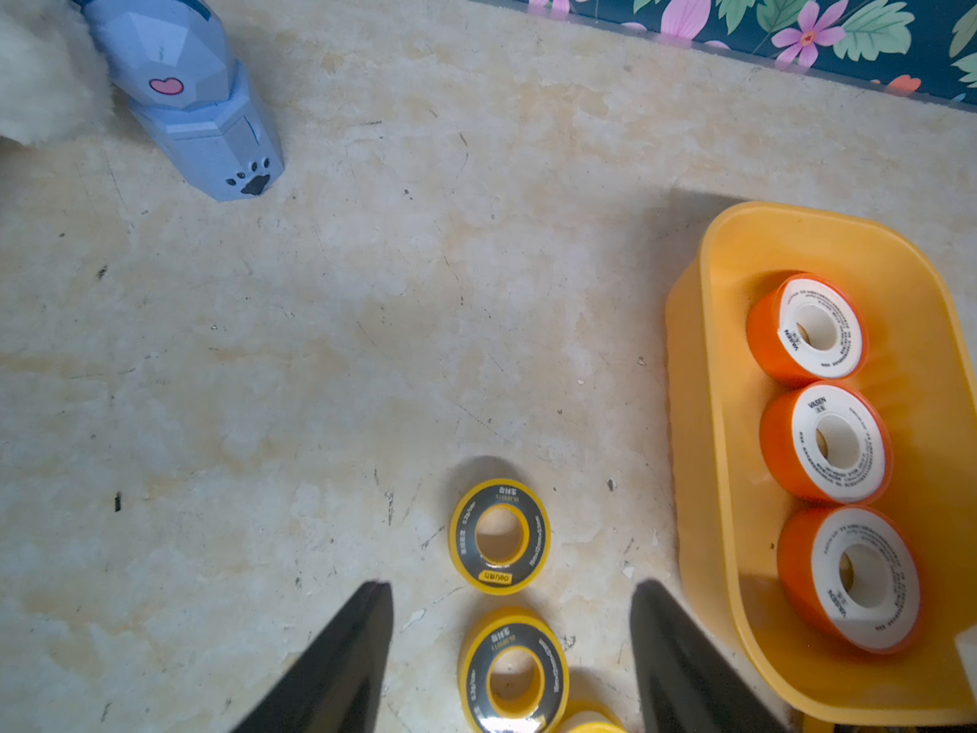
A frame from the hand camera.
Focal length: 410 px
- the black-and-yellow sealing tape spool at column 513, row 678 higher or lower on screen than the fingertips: lower
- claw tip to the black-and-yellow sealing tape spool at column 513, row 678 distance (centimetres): 16
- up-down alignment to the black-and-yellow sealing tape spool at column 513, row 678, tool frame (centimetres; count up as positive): -14
